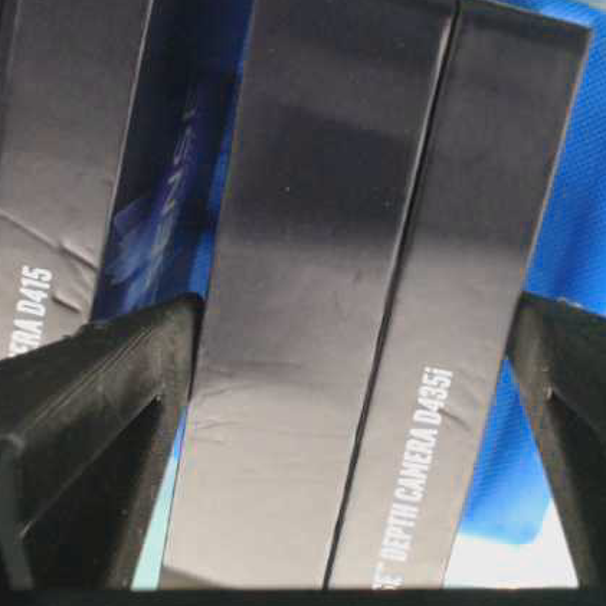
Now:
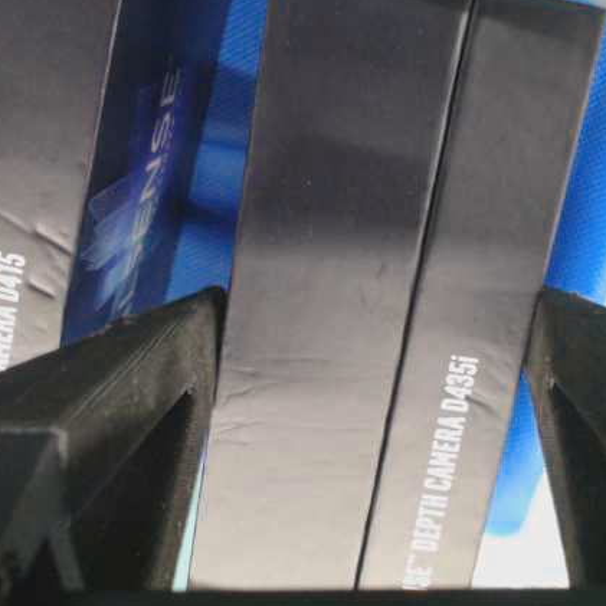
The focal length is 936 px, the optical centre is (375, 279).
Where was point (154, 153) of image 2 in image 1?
[176, 166]
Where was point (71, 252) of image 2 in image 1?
[96, 267]
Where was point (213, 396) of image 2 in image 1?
moved
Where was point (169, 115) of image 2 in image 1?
[190, 129]
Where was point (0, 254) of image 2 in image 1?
[27, 268]
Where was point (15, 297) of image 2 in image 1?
[40, 311]
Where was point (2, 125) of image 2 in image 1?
[30, 144]
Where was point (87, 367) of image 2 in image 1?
on the gripper
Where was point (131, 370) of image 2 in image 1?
on the gripper
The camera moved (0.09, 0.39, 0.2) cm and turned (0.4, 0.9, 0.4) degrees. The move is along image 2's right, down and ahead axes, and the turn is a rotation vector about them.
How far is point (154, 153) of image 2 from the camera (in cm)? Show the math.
Same point in image 1: (176, 166)
Lens distortion: small
With the camera's turn undone = (176, 166) rotated by (-0.4, -0.9, -0.4) degrees = (160, 174)
Disparity in y = 174 − 153 = 21 px
Pixels from centre = 174 − 279 = -105 px
Depth = (focal length × move down − pixels from centre × move ahead) / disparity = (936 × 0.39 − (-105) × 0.2) / 21 = (365.04 − (-21)) / 21 = 386.04 / 21 = 18.4 cm
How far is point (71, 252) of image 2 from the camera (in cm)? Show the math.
Same point in image 1: (96, 267)
Lens distortion: small
With the camera's turn undone = (96, 267) rotated by (-0.4, -0.9, -0.4) degrees = (80, 276)
Disparity in y = 276 − 252 = 24 px
Pixels from centre = 276 − 279 = -3 px
Depth = (focal length × move down − pixels from centre × move ahead) / disparity = (936 × 0.39 − (-3) × 0.2) / 24 = (365.04 − (-0.6)) / 24 = 365.64 / 24 = 15.2 cm
